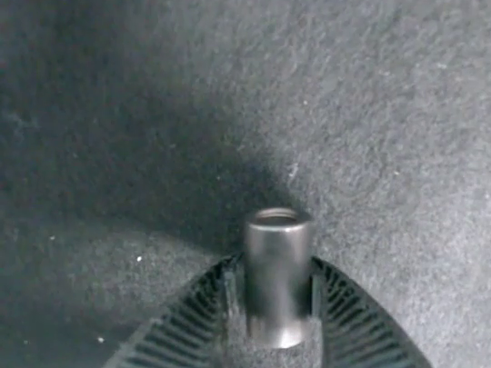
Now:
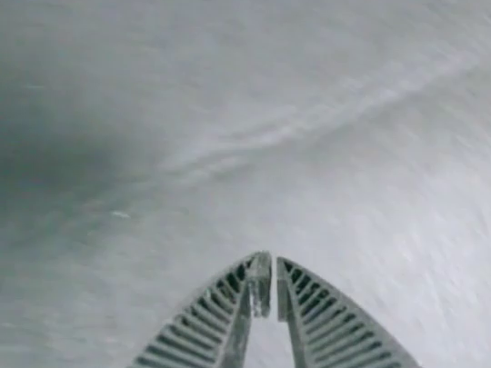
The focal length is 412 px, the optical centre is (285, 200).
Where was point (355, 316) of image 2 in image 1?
on the gripper
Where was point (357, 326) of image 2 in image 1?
on the gripper
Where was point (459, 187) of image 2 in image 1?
out of view
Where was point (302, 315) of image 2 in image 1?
on the gripper
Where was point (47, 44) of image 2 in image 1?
out of view
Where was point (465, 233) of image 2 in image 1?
out of view
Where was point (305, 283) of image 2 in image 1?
on the gripper
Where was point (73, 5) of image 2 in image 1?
out of view
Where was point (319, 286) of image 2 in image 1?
on the gripper
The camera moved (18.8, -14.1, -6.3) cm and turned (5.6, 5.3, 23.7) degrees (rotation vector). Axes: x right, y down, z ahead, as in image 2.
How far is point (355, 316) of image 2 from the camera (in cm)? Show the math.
In image 1: it moves with the camera, so can't triangulate
Depth ≈ 10.0 cm
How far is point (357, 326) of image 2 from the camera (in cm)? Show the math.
In image 1: it moves with the camera, so can't triangulate
Depth ≈ 9.7 cm
